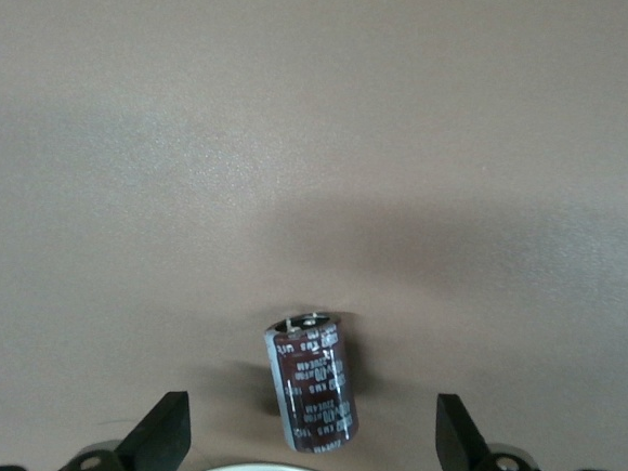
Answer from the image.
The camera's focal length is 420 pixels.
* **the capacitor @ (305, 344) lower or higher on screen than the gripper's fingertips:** higher
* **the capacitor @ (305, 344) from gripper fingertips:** 0.034 meters
